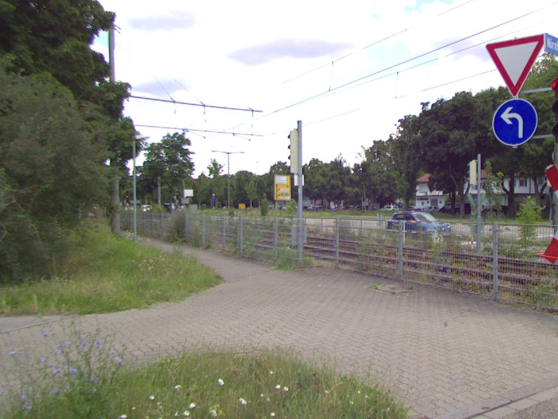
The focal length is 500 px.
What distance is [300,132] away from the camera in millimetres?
12917

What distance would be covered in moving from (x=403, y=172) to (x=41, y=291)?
69988 mm

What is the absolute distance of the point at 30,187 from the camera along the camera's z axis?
990 centimetres

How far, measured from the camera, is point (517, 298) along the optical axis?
8.06 m

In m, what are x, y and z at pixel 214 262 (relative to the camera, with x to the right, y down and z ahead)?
(-1.77, 1.44, 14.42)

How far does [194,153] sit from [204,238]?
60132mm

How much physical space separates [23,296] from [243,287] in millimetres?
3592

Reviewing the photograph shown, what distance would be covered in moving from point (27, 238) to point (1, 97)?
10.0 feet

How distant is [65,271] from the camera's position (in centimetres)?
973

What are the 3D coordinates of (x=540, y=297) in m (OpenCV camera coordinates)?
(4.36, 1.41, 7.93)

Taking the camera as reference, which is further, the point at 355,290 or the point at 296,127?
the point at 296,127

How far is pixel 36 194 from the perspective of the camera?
976 centimetres

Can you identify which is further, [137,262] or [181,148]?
[181,148]

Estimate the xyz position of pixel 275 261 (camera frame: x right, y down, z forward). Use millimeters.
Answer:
(-58, 1360, 13746)

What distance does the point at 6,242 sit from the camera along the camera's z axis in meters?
8.91

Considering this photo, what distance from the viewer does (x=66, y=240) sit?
10988mm

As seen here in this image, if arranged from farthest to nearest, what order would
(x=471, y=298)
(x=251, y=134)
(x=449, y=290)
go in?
(x=251, y=134)
(x=449, y=290)
(x=471, y=298)

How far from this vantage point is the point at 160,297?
846cm

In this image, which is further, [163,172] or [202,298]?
[163,172]

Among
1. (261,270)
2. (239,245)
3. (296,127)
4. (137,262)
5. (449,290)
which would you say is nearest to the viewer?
(449,290)

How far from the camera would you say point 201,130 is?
1192 inches

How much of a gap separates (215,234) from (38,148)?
10694 mm

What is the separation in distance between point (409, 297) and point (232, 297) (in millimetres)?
3003
